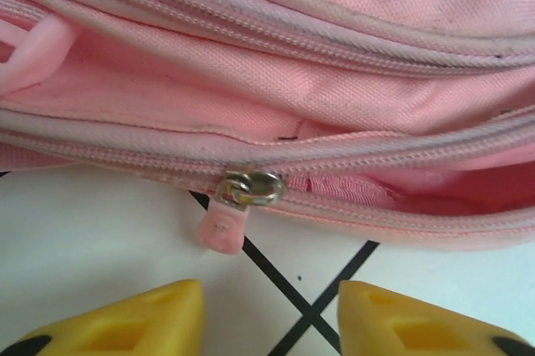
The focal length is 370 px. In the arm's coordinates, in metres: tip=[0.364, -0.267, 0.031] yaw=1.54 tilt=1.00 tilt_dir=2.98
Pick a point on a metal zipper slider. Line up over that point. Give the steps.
Metal zipper slider: pixel (248, 188)
Where the gripper would land: (257, 309)
Gap right in the image ≈ -0.009 m
Gap up in the image ≈ 0.023 m
Image right, in the arm's axes = (cos(yaw), sin(yaw)) = (cos(1.54), sin(1.54)) = (0.031, 1.000)
Image up, in the arm's axes = (-sin(yaw), cos(yaw)) = (-1.000, 0.031)
Move = gap right × image right + gap up × image up = -0.009 × (0.031, 1.000) + 0.023 × (-1.000, 0.031) = (-0.023, -0.008) m
New position = tip + move = (0.364, -0.267) + (-0.023, -0.008) = (0.341, -0.275) m
Length of the move = √((-0.023)² + (-0.008)²) = 0.024 m
Lined up already (within 0.02 m)? 0.024 ≥ 0.02, so no
